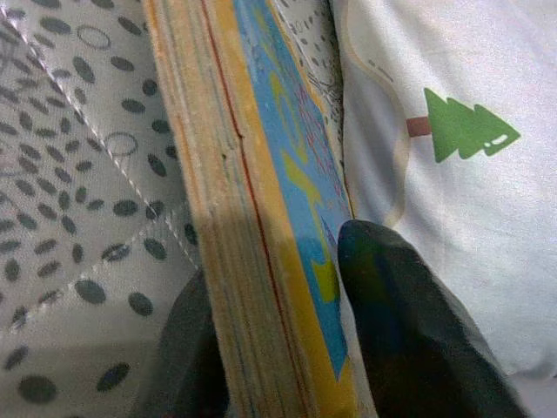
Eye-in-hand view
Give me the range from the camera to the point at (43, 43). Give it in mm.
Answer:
95 millimetres
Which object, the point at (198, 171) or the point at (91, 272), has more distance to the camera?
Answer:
the point at (91, 272)
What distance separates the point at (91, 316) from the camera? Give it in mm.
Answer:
86 millimetres
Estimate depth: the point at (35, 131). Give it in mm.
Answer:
89 millimetres
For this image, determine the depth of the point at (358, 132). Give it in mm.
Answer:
254 millimetres
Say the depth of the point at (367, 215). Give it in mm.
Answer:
233 millimetres
